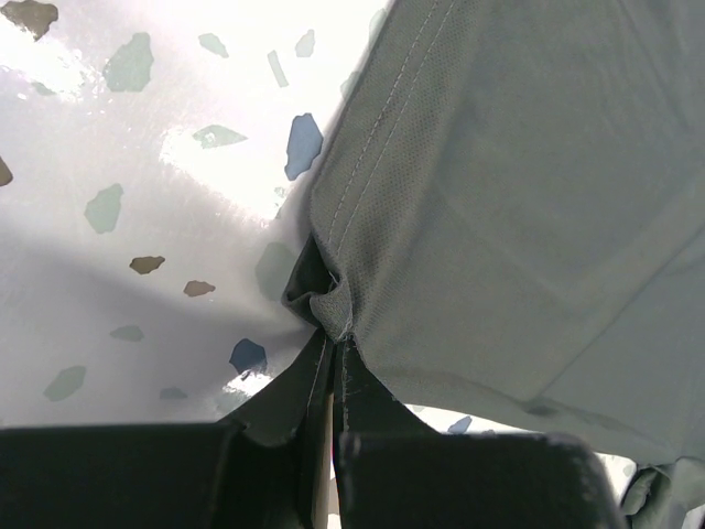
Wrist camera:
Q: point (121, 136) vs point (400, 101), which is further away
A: Point (400, 101).
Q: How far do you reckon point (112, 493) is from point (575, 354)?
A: Around 27.3cm.
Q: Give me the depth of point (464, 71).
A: Around 17.0cm.
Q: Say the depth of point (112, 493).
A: Around 3.0cm.
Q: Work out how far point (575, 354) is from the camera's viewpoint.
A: Around 25.7cm.
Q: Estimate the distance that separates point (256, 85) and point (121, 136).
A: Around 4.1cm.
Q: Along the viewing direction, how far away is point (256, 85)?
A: Around 12.8cm.
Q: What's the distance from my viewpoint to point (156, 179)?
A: Around 11.9cm.
